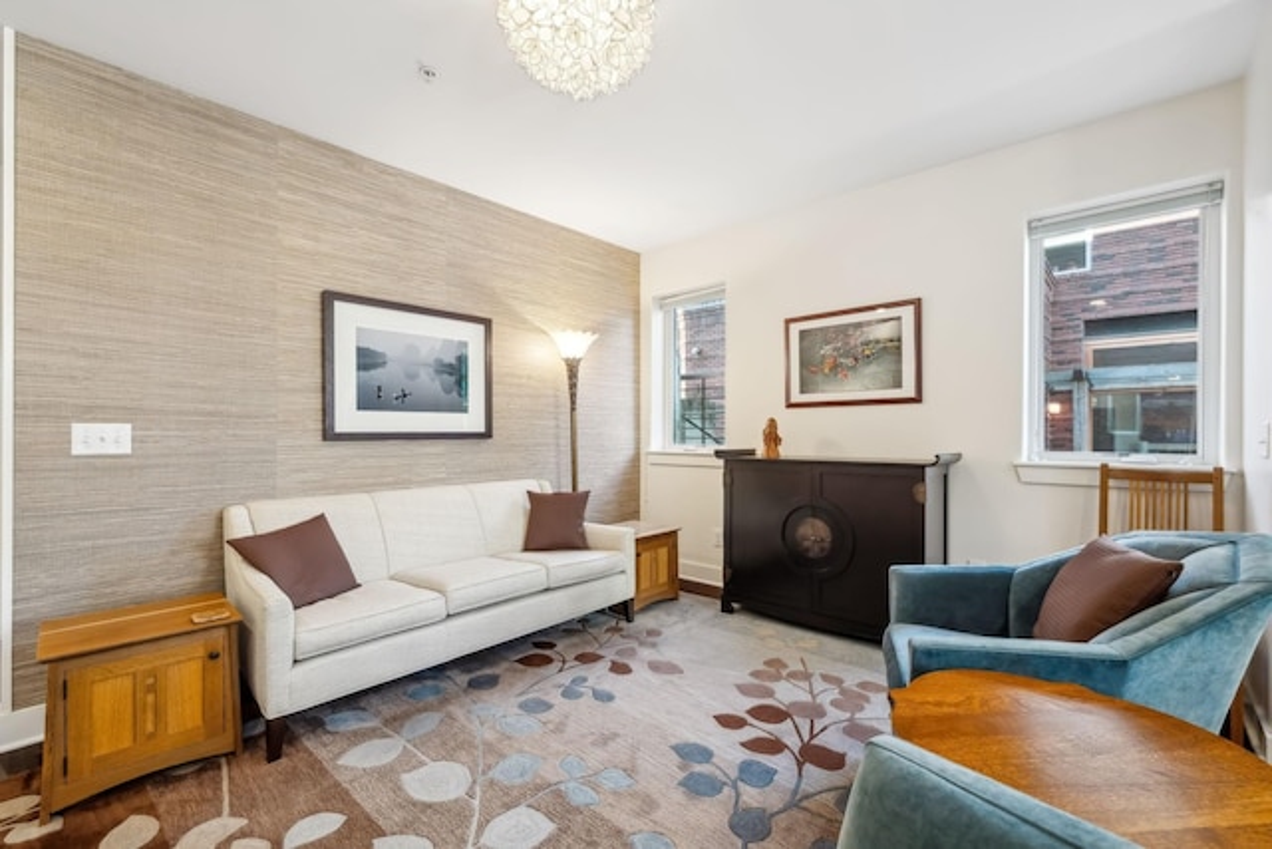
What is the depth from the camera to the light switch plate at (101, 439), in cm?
228.7
